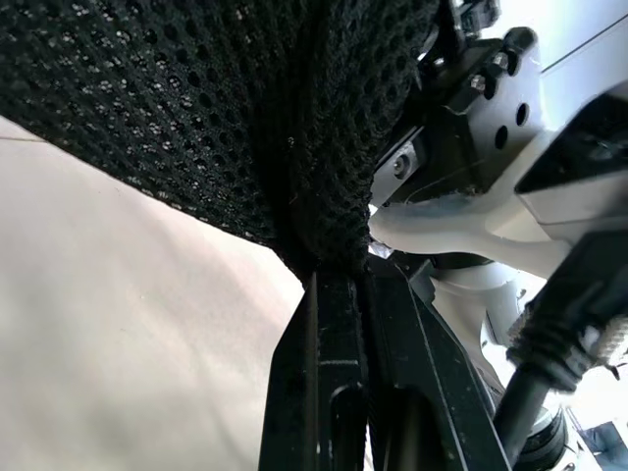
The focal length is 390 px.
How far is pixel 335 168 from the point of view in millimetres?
72

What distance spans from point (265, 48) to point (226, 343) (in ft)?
0.783

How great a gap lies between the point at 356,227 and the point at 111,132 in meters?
0.048

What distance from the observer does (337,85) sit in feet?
0.223

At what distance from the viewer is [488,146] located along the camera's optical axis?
0.108m

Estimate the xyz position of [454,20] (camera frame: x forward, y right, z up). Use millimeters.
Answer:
(100, 36, 56)

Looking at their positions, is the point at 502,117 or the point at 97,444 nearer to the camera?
the point at 502,117

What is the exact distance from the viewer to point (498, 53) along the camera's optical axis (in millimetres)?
102

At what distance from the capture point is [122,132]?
2.61 inches

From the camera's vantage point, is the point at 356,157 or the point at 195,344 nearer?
the point at 356,157

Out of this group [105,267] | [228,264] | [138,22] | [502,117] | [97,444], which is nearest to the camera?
[138,22]

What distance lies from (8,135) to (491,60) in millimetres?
261

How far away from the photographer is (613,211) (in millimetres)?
80

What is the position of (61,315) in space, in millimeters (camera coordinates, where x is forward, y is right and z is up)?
(191, -128, -39)

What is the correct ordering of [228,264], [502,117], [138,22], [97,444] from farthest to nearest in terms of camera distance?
1. [228,264]
2. [97,444]
3. [502,117]
4. [138,22]

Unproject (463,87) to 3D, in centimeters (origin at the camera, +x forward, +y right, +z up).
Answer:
(10.0, 3.8, 3.9)

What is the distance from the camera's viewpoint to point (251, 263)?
36.1 centimetres

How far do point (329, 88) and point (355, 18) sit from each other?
0.012 meters

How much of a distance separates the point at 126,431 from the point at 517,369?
18.4 cm

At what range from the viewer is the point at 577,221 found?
86 millimetres

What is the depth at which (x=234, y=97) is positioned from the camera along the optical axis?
70 millimetres

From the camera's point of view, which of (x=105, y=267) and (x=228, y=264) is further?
(x=228, y=264)

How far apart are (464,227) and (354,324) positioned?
0.067m
